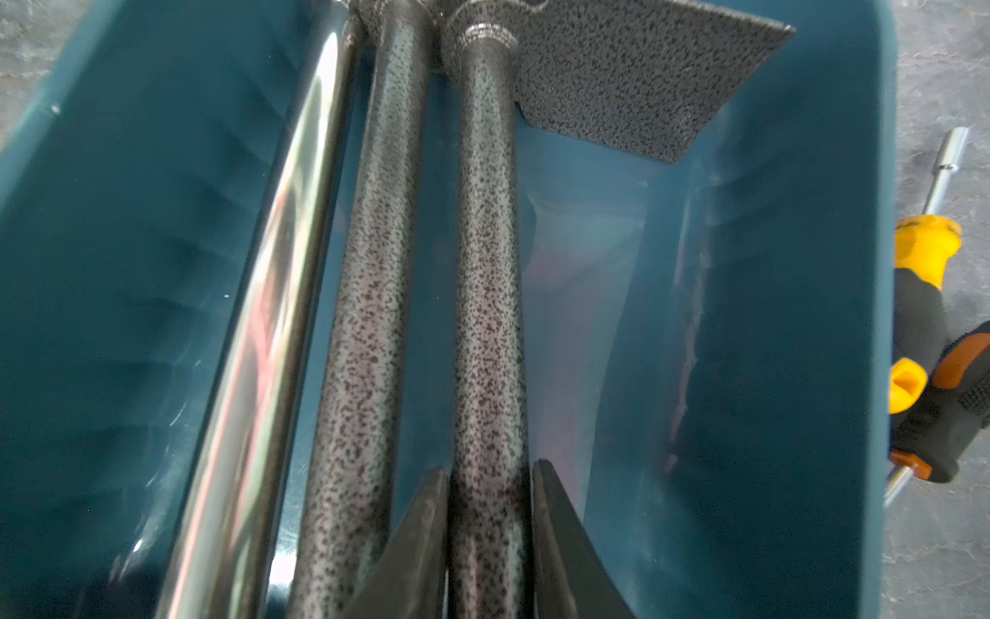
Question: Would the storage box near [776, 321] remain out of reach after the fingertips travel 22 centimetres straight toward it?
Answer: No.

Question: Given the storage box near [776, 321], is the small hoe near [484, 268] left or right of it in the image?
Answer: left

